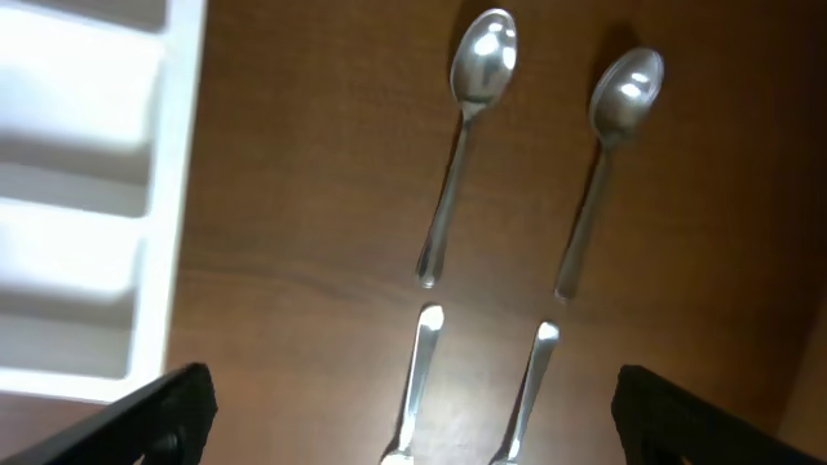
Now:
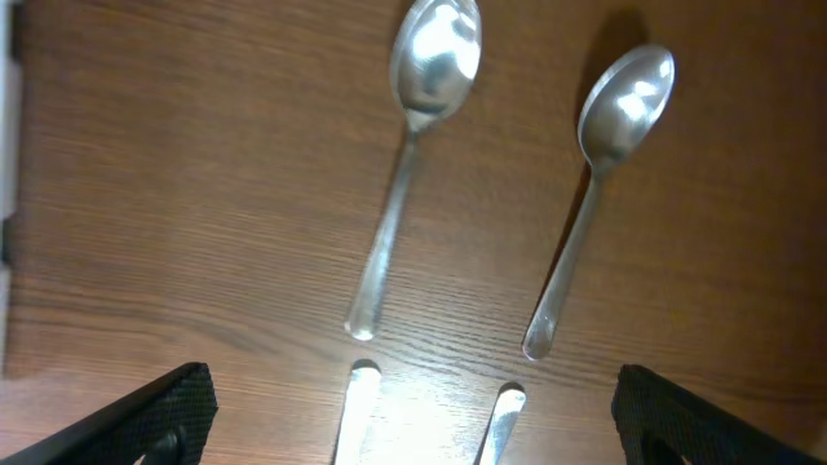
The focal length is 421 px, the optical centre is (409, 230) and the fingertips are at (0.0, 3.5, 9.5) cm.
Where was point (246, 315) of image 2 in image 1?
[338, 270]
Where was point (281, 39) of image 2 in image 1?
[367, 55]
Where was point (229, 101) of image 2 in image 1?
[330, 101]
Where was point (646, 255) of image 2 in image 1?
[649, 210]
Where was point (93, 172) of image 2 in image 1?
[233, 158]
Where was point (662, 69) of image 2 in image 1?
[652, 64]
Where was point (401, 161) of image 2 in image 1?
[458, 142]
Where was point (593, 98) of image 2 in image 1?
[602, 89]
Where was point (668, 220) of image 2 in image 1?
[665, 182]
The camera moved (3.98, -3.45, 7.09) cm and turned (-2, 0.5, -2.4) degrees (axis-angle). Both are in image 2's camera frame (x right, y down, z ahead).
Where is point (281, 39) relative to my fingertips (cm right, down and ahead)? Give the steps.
In image 1: (367, 55)
Lens distortion: small
Without the rotation = (367, 55) rotated by (2, -0.5, 2.4) degrees = (370, 36)
Parallax in x = 370 - 281 = 89 px
Pixels from centre = 370 - 409 = -39 px
Depth = (focal length × move right - pixels from centre × move ahead) / parallax = (421 × 3.98 - (-39) × 7.09) / 89 = (1675.58 - (-276.51)) / 89 = 1952.09 / 89 = 21.9 cm
Right of the camera ≈ -6.8 cm
Down from the camera ≈ -10.1 cm
Offset = (right, down, depth) - fingertips = (-6.8, -10.1, 21.9) - (0.0, 3.5, 9.5) = (-6.8, -13.6, 12.4) cm
Between the fingers? no
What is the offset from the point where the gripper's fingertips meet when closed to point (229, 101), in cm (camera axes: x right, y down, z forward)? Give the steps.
In image 1: (330, 101)
Lens distortion: small
Without the rotation = (330, 101) rotated by (2, -0.5, 2.4) degrees = (331, 81)
Parallax in x = 331 - 229 = 102 px
Pixels from centre = 331 - 409 = -78 px
Depth = (focal length × move right - pixels from centre × move ahead) / parallax = (421 × 3.98 - (-78) × 7.09) / 102 = (1675.58 - (-553.02)) / 102 = 2228.6 / 102 = 21.8 cm
Right of the camera ≈ -9.5 cm
Down from the camera ≈ -6.8 cm
Offset = (right, down, depth) - fingertips = (-9.5, -6.8, 21.8) - (0.0, 3.5, 9.5) = (-9.5, -10.3, 12.3) cm
Between the fingers? no
